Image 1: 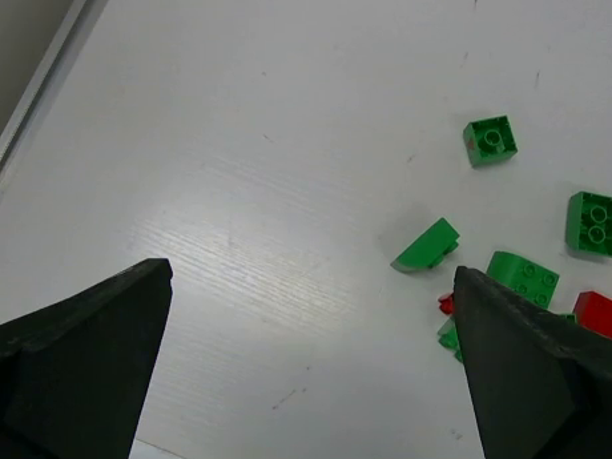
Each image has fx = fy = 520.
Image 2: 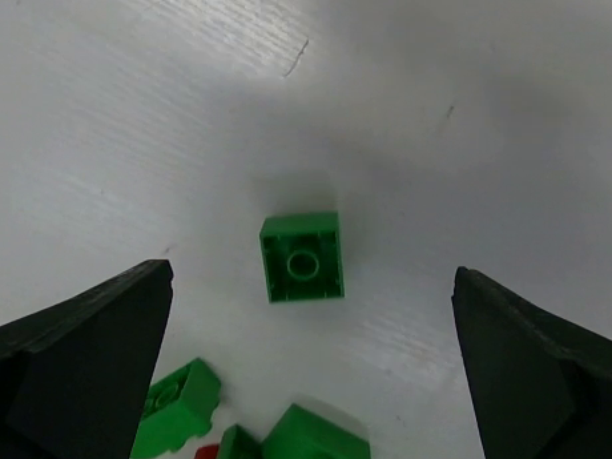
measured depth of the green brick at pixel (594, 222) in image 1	388 millimeters
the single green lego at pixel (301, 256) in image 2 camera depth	216 millimeters
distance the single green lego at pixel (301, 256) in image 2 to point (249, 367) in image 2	74 millimeters
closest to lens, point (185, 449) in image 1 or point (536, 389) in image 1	Point (536, 389) in image 1
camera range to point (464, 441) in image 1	377 millimeters
